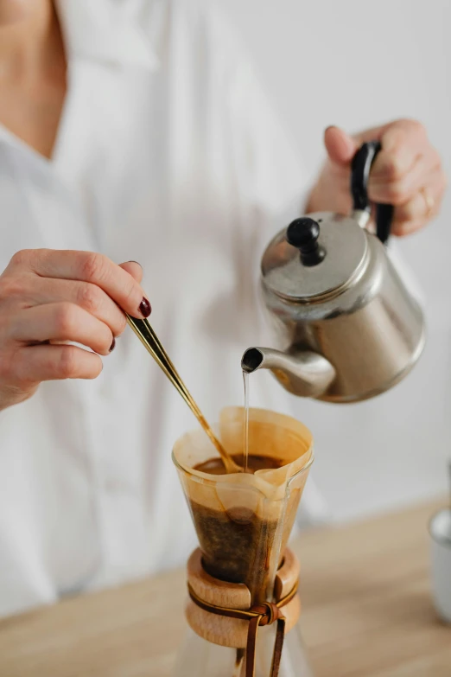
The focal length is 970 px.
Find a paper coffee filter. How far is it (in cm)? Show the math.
Pixel: (246, 497)
Edge pixels: (238, 580), (255, 409)
Size in the image = √((255 - 238)² + (580 - 409)²) = 172 px
Physical size ≈ 10.3 cm
Distance = focal length · physical size / size in the image = 970 · 10.3 / 172 = 58.1 cm
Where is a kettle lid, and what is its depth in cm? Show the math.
Pixel: (314, 256)
Edge pixels: (263, 281), (365, 232)
Size in the image = √((365 - 263)² + (281 - 232)²) = 113 px
Physical size ≈ 7.6 cm
Distance = focal length · physical size / size in the image = 970 · 7.6 / 113 = 65.2 cm
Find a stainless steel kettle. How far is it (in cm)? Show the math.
Pixel: (338, 303)
Edge pixels: (335, 401), (364, 144)
Size in the image = √((364 - 335)² + (401 - 144)²) = 259 px
Physical size ≈ 17.5 cm
Distance = focal length · physical size / size in the image = 970 · 17.5 / 259 = 65.5 cm
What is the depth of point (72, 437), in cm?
87.6
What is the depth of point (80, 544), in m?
0.913
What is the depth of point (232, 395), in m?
0.949
